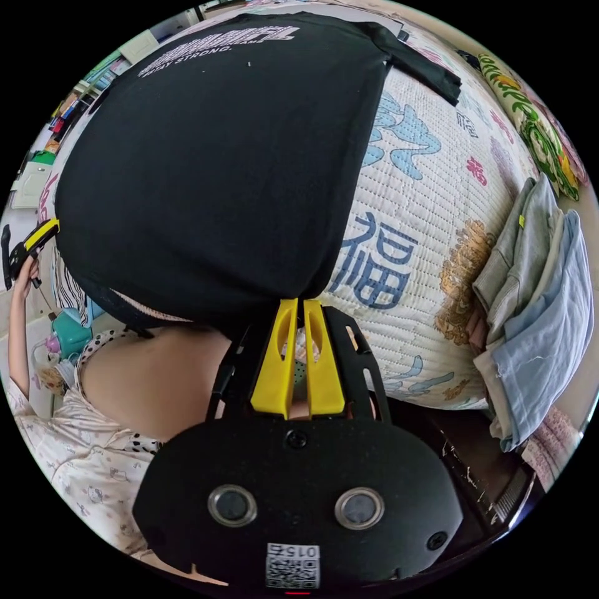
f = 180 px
> From where this photo was taken, how far away is the spot at pixel (446, 223), in millimetres? Digits only.
190
> How far is the spot at pixel (384, 289) from me, looking through this camera, in millimetres? Digits only.
203
> Which is further into the scene, the spot at pixel (259, 248) or the spot at pixel (376, 337)?
spot at pixel (376, 337)
> Tell me how far it is between the spot at pixel (446, 223) and the spot at pixel (447, 266). Answer in millimetres. Digits only.
65
> Tell me how far into the scene the spot at pixel (447, 266) sits, measured from the camera. Answer in millimetres. Digits only.
199
> Is it more than 100 millimetres from the camera to the spot at pixel (286, 178)? Answer yes or no.
Yes.
> Camera-to-spot at pixel (183, 207) range, in millimetres? Digits only.
151
> In the actual world, the spot at pixel (376, 337) is how far from the spot at pixel (384, 289), in millimetres? Digits only.
66
